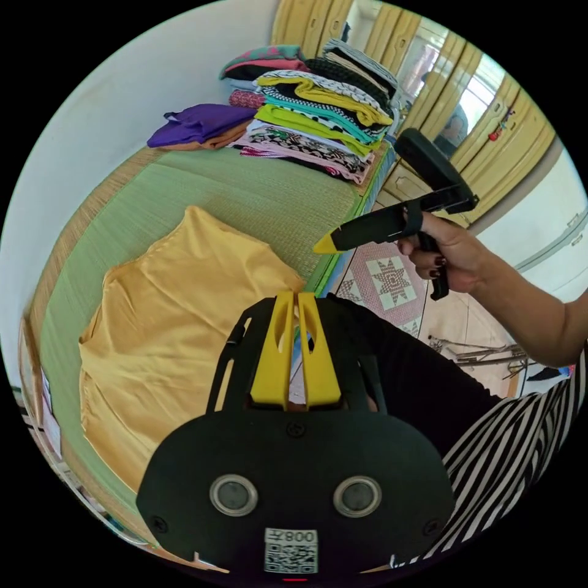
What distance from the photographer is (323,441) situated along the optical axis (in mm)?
44

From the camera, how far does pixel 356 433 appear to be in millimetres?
45

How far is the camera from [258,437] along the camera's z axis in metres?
0.045

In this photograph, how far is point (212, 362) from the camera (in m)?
0.343
